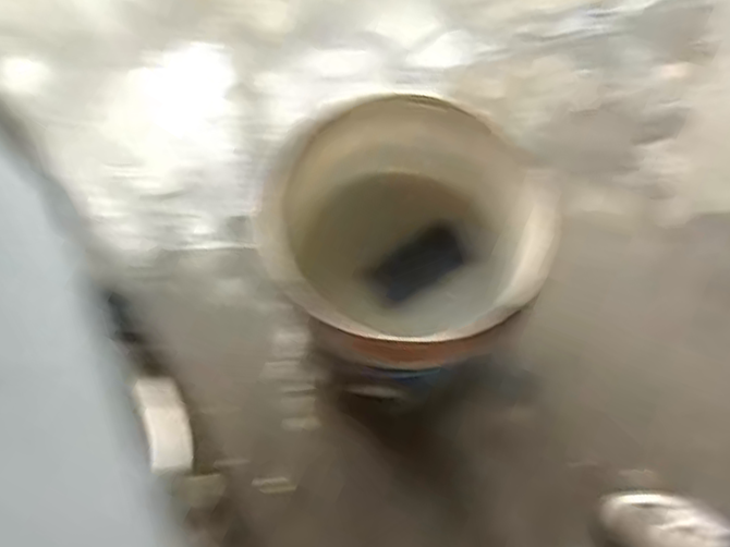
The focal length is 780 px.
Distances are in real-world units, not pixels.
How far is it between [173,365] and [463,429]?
0.43 metres

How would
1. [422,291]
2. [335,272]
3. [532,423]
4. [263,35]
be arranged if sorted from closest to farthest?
[422,291] < [532,423] < [335,272] < [263,35]

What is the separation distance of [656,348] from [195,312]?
2.253 ft

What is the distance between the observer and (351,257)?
1.23 meters

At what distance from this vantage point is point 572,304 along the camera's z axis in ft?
3.91

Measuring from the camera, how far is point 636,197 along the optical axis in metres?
1.28

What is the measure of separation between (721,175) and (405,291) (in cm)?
66.5

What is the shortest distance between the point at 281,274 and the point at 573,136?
722mm

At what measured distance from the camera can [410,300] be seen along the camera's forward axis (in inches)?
39.71

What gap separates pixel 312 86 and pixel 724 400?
0.84 m

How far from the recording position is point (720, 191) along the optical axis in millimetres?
1303

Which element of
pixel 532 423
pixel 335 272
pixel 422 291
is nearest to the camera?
pixel 422 291

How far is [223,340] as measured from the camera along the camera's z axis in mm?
1118

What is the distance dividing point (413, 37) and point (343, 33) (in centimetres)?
14.0

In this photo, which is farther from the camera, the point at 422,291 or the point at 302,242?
the point at 302,242

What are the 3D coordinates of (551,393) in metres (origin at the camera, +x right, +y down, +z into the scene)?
(0.274, 0.177, 1.141)

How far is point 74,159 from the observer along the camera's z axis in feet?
4.20

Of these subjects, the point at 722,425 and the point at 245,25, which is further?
the point at 245,25

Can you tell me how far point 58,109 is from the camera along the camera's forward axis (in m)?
1.33

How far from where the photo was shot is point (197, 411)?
1088mm

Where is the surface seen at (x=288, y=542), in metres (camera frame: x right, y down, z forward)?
(-0.103, 0.360, 1.044)

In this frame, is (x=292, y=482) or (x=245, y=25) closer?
(x=292, y=482)

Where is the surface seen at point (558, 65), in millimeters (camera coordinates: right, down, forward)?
(347, -373, 1397)
